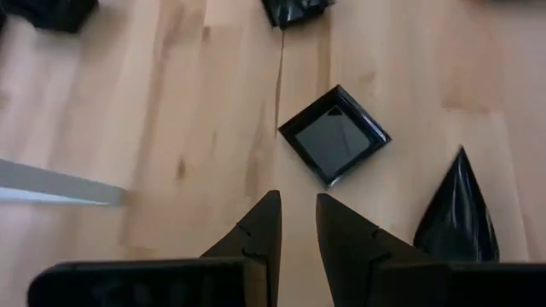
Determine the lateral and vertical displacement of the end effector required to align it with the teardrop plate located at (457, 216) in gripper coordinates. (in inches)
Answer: It's 4.3in to the right and 1.7in down.
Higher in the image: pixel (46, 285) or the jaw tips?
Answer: In the image, the jaw tips appear higher than pixel (46, 285).
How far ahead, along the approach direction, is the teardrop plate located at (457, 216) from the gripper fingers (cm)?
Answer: 5.9cm forward.
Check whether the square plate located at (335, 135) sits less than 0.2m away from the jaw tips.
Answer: Yes.
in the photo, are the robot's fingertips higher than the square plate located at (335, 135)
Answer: No.
